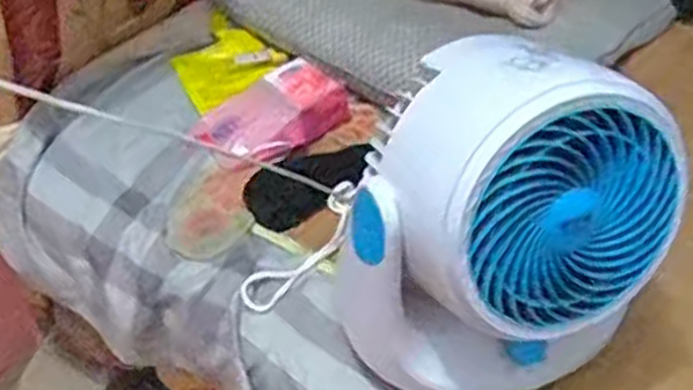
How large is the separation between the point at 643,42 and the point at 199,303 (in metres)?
0.68

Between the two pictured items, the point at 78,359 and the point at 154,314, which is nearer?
the point at 154,314

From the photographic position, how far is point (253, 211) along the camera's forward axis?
831mm

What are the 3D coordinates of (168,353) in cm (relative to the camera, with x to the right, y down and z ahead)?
(-16.9, 15.2, 78.3)

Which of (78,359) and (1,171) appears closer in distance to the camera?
(1,171)

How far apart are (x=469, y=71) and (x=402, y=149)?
0.232ft

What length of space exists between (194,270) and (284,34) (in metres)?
0.38

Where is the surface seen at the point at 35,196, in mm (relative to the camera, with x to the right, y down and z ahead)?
(-317, 1, 825)

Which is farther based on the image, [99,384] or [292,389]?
[99,384]

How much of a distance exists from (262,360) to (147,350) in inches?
5.50

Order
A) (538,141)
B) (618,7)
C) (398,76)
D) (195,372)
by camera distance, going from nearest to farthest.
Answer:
(538,141), (195,372), (398,76), (618,7)

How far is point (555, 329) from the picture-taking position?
608mm

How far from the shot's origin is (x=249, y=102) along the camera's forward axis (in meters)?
0.90

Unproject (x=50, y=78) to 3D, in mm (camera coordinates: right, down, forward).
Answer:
(-304, -121, 836)

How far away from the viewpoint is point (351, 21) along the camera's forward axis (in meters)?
1.02

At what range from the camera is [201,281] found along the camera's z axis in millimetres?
752

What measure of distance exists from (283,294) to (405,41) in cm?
38.4

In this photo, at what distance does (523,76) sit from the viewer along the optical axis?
56.7 cm

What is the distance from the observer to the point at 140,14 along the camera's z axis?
911 millimetres

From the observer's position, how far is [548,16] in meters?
0.98

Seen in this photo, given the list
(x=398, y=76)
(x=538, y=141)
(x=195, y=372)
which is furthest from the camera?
(x=398, y=76)

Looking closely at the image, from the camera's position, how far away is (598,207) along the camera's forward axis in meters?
0.58

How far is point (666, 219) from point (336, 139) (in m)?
0.39
